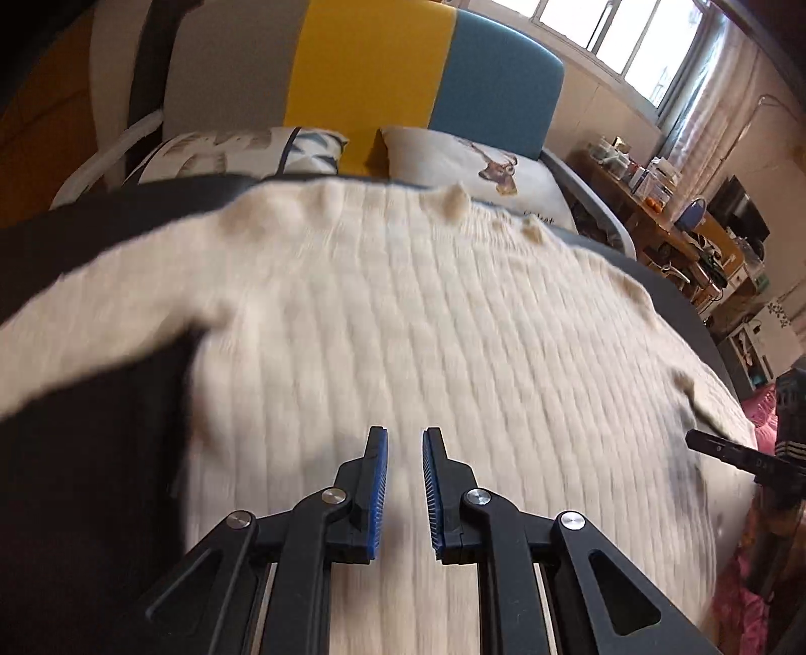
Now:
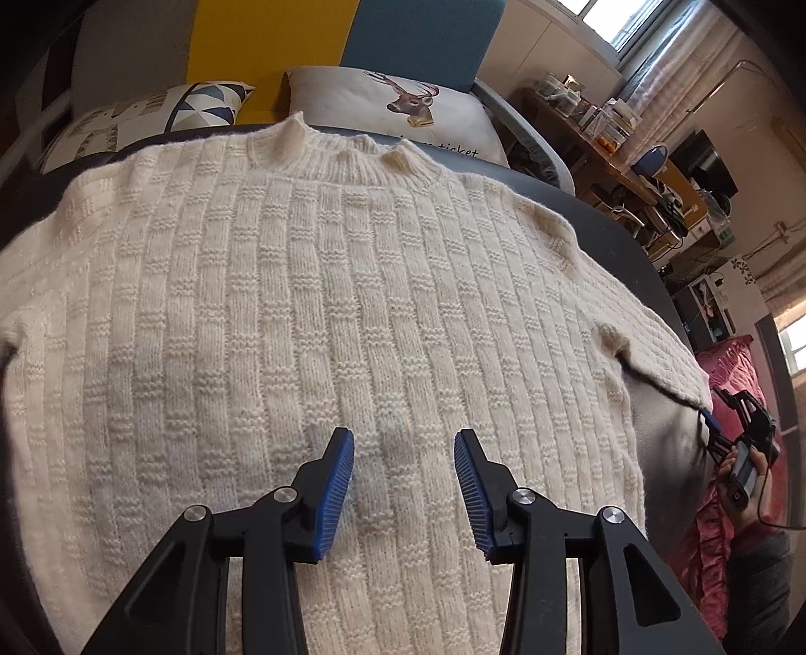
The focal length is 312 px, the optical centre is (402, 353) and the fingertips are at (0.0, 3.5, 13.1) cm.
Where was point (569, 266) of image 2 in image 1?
[649, 326]
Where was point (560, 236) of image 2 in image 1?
[642, 302]
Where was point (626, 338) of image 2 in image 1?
[690, 384]
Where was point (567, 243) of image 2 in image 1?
[647, 307]
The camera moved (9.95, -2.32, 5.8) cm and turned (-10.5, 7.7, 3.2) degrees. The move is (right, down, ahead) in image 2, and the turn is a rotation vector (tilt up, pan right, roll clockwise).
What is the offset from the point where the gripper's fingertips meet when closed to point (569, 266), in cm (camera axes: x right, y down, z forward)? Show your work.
Match in image 1: (649, 326)
Lens distortion: too large to triangulate
Estimated depth: about 27.6 cm
Right of the camera: about 17.1 cm
Down from the camera: about -8.9 cm
Offset = (right, down, depth) - fingertips = (17.1, -8.9, 27.6) - (0.0, 3.5, 13.1) = (17.1, -12.4, 14.5) cm
If I closed now, would that point be between the fingertips? no
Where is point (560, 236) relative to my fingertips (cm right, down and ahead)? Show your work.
Match in image 1: (642, 302)
Lens distortion: too large to triangulate
Estimated depth: about 27.6 cm
Right of the camera: about 16.3 cm
Down from the camera: about -12.1 cm
Offset = (right, down, depth) - fingertips = (16.3, -12.1, 27.6) - (0.0, 3.5, 13.1) = (16.3, -15.6, 14.5) cm
If I closed now, would that point be between the fingertips? no
